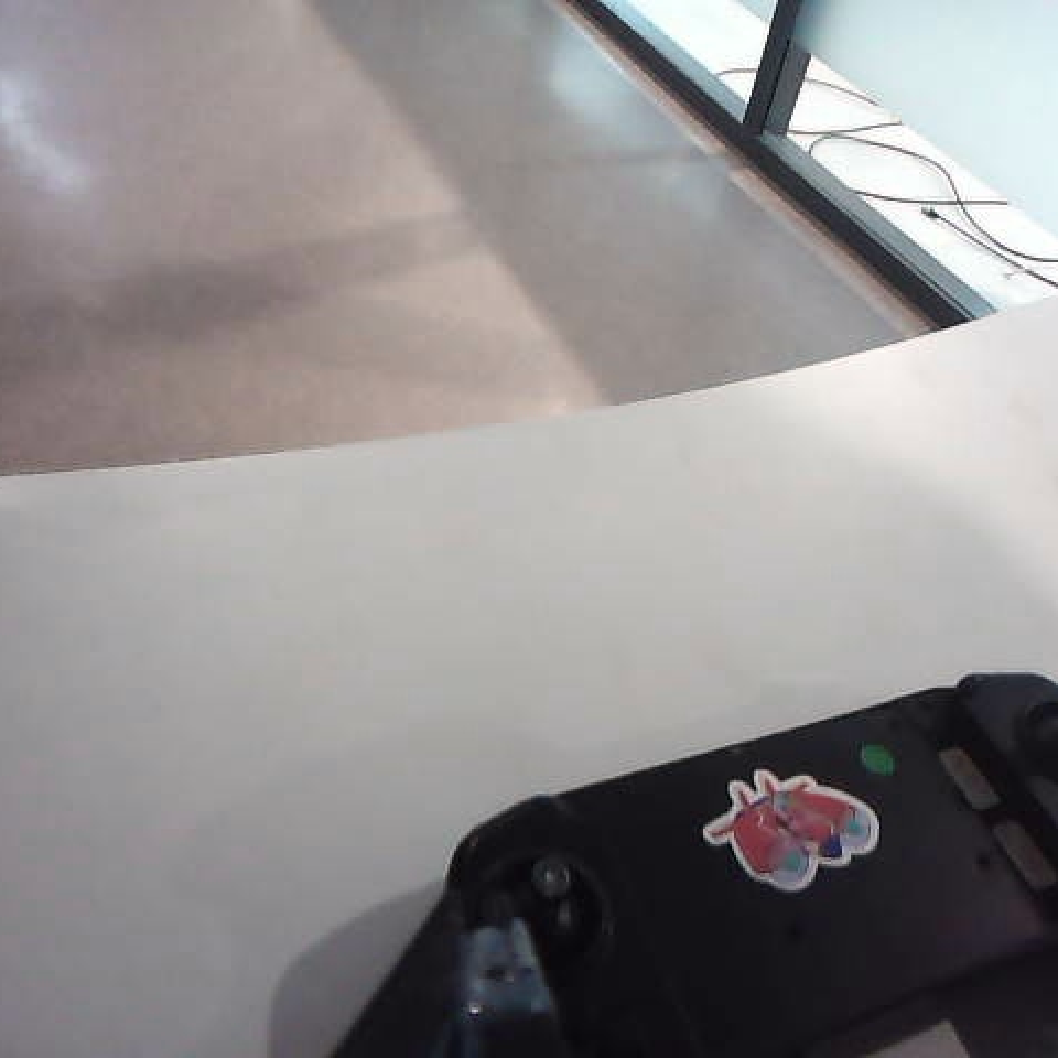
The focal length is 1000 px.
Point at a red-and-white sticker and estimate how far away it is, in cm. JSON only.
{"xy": [792, 827], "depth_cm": 27.7}
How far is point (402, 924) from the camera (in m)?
0.269
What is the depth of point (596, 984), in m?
0.228
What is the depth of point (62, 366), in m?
1.417
